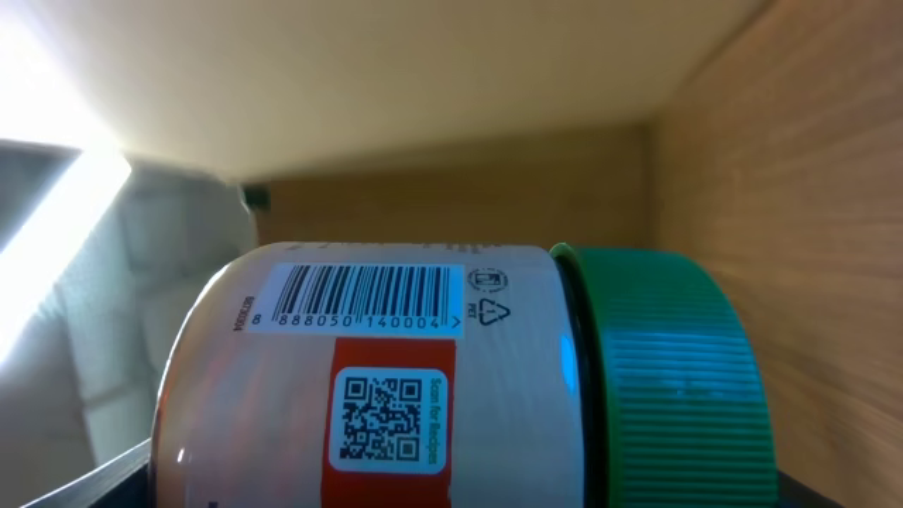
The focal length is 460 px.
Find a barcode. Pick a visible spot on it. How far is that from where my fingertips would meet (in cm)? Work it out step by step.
Where the fingertips would meet: at (446, 420), depth ≈ 9.5 cm
Barcode: at (320, 297), depth ≈ 7.2 cm
Forward = object depth − fingertip depth = 7.2 − 9.5 = -2.3 cm
Right of the fingertips ≈ -2.0 cm
Down from the fingertips ≈ -2.8 cm
Distance = √(forward² + right² + down²) = √((-2.3)² + (-2.0)² + (-2.8)²) = 4.1 cm
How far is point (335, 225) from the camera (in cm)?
91.5
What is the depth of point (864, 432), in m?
0.243
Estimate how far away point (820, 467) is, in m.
0.284
